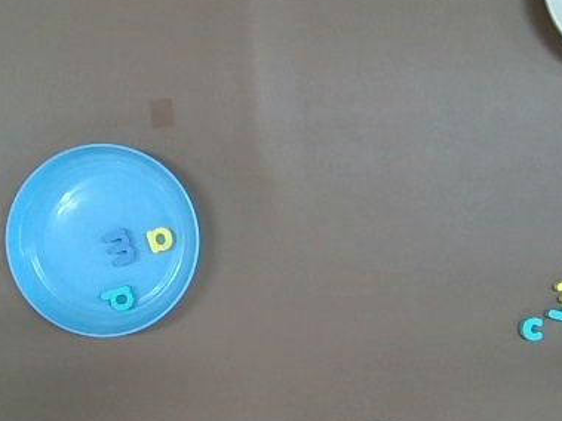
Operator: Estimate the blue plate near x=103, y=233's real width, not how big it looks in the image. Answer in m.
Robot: 0.197
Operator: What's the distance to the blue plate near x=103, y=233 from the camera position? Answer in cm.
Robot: 60.7
